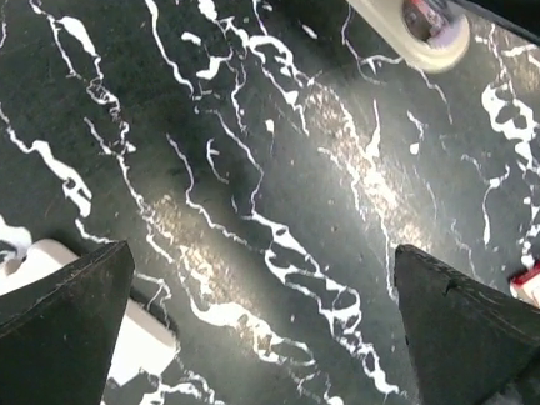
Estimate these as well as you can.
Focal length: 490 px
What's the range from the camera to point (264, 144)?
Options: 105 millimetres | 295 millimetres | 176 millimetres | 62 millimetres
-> 295 millimetres
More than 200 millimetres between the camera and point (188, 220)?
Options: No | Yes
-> Yes
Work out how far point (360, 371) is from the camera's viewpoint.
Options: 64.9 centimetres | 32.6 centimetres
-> 32.6 centimetres
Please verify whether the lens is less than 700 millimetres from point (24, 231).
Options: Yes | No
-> Yes
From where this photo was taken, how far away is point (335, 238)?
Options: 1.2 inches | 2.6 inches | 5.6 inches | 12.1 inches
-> 12.1 inches
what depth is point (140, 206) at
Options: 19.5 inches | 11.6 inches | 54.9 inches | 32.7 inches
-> 11.6 inches
